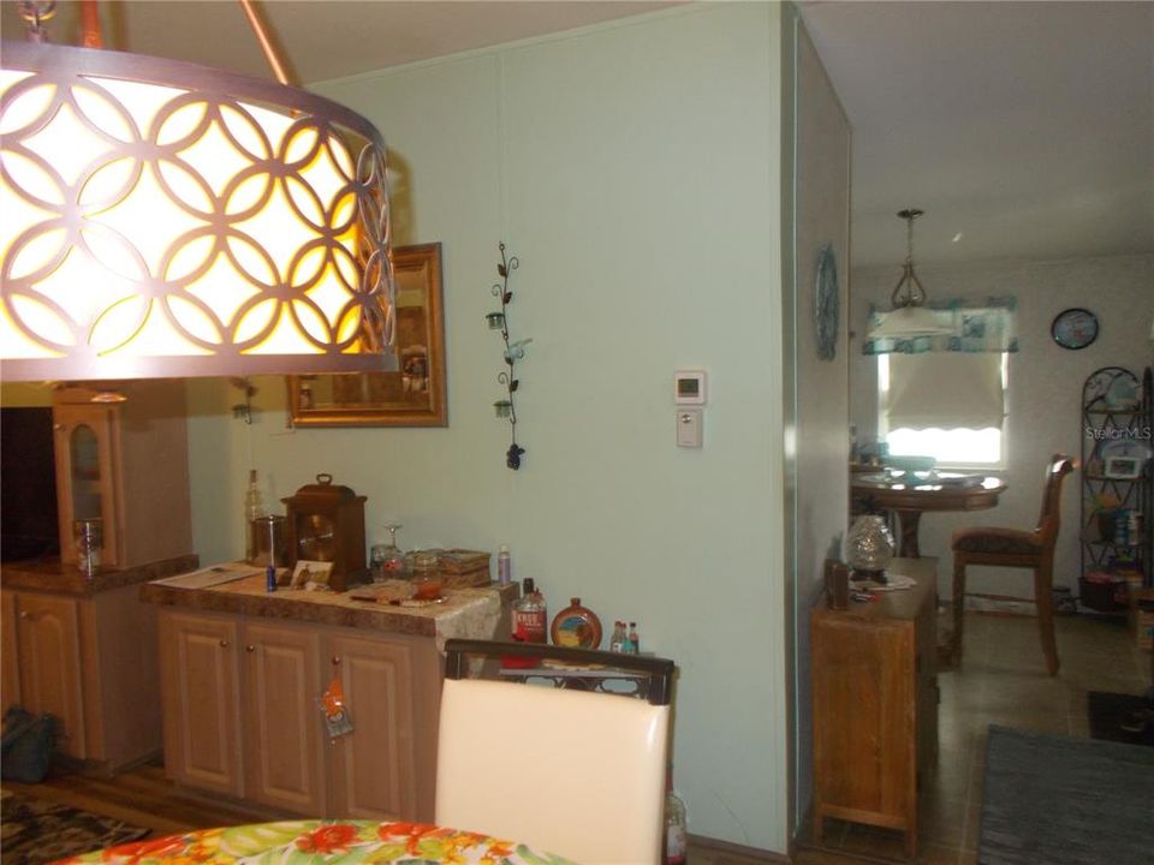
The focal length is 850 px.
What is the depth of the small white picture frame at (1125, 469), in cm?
575.0
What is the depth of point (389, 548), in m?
2.969
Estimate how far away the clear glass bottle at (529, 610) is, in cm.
272.7
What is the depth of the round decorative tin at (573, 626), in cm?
269.5
